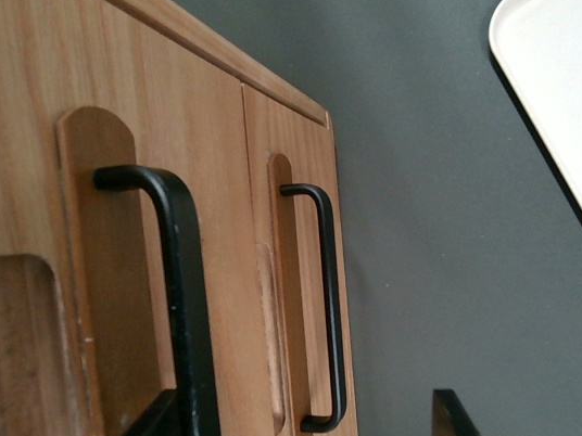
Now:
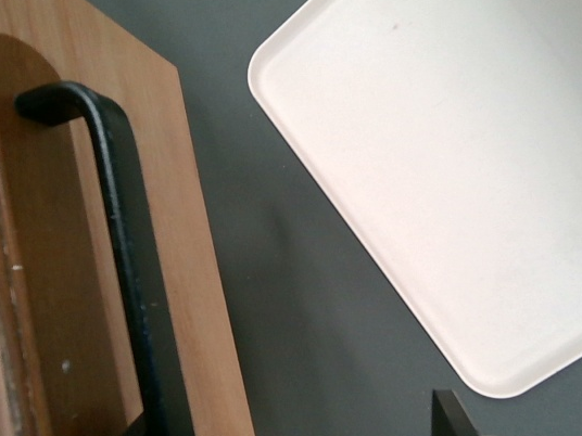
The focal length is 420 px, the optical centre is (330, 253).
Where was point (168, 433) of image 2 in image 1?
on the gripper
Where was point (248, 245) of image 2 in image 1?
[449, 219]
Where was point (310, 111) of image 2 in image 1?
[558, 76]
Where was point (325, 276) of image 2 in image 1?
[537, 266]
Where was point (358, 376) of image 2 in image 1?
[555, 378]
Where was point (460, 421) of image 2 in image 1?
on the gripper
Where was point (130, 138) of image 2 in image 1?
moved
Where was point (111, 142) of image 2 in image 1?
moved
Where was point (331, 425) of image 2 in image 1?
[511, 421]
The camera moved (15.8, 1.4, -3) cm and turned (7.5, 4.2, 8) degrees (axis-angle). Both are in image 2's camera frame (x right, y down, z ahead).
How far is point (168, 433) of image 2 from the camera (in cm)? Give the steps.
In image 1: it moves with the camera, so can't triangulate
Estimated depth: about 11.6 cm
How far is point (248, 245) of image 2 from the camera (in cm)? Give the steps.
In image 1: (449, 219)
Lens distortion: small
With the camera's turn undone = (449, 219) rotated by (-7.5, -4.2, -8) degrees = (414, 260)
Parallax in x = 414 - 248 = 166 px
Pixels from centre = 414 - 330 = 84 px
Depth = (focal length * move right - pixels from centre * move ahead) / parallax = (420 * 15.8 - 84 * (-3)) / 166 = (6636 - (-252)) / 166 = 6888 / 166 = 41.5 cm
